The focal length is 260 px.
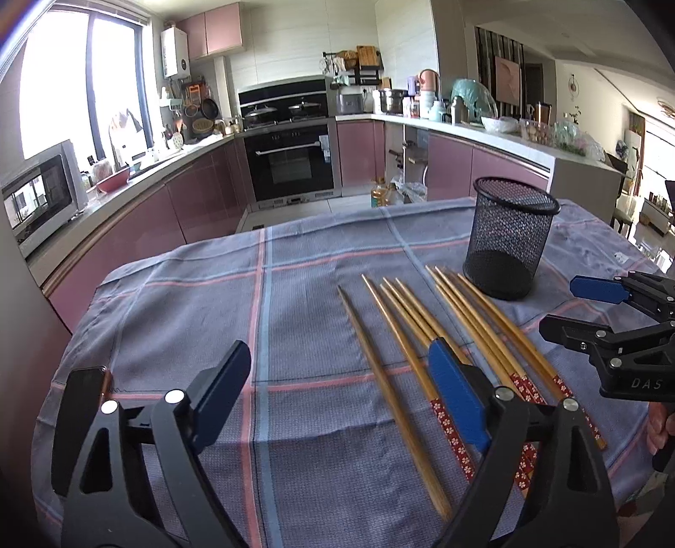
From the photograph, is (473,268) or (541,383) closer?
(541,383)

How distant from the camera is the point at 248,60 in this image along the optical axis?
73.92 inches

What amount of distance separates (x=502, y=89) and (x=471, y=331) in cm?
386.7

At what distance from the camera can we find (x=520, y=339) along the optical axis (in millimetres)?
172

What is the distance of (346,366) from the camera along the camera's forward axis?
0.18 m

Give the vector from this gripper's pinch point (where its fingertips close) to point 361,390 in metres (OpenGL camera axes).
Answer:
(0.015, -0.043, -0.029)

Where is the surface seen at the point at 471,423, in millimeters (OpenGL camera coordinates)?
(42, -49, -65)

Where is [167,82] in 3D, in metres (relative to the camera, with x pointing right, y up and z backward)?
(-1.497, 1.656, -1.420)

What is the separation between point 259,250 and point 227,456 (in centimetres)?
24.2

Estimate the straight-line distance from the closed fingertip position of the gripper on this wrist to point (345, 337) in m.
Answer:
0.07

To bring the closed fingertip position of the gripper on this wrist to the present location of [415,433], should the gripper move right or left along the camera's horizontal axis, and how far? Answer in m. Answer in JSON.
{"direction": "right", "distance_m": 0.046}

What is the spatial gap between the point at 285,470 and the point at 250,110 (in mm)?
2728

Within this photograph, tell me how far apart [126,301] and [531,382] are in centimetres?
41.4

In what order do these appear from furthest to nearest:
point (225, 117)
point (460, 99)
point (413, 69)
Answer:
point (225, 117) > point (413, 69) > point (460, 99)

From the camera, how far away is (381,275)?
25.6cm

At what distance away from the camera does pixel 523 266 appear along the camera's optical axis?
0.629 ft

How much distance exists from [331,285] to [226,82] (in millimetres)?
2819

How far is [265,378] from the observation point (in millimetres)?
168

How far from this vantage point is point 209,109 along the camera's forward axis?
2025mm

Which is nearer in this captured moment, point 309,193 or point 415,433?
point 415,433

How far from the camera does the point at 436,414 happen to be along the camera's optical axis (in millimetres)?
138

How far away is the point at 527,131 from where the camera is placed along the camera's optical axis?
2.258 feet

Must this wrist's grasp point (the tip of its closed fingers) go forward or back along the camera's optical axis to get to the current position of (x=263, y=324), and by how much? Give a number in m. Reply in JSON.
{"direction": "forward", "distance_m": 0.082}

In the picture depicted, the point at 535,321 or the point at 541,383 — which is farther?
the point at 535,321

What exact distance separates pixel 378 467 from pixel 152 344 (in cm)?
21.8

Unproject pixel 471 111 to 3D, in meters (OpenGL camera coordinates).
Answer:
(0.817, 0.993, -1.222)

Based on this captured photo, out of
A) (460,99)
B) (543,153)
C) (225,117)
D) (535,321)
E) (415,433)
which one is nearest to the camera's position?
(415,433)
